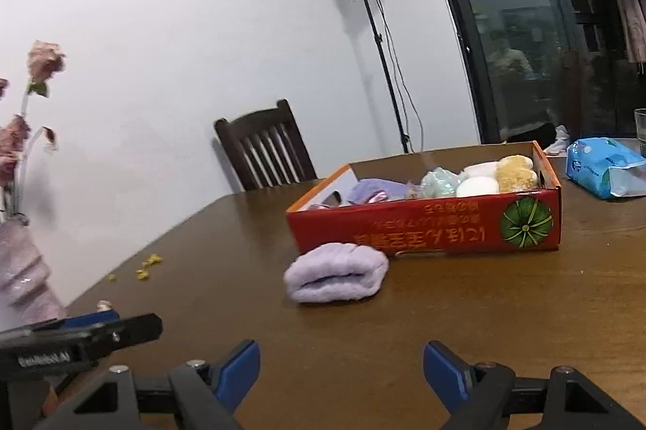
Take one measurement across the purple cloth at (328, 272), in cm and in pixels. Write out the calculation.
Real size ≈ 10.9 cm
Endpoints: (283, 276), (387, 267)
Size in pixels = √((387 - 283)² + (276 - 267)²) = 104 px
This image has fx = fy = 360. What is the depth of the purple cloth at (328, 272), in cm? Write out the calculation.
Distance from the camera = focal length × real size / size in pixels = 360 × 10.9 / 104 = 37.7 cm
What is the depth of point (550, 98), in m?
1.62
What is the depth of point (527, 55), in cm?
152.1
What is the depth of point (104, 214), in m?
0.72
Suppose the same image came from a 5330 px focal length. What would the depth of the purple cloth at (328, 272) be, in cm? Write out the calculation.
Distance from the camera = focal length × real size / size in pixels = 5330 × 10.9 / 104 = 558.6 cm
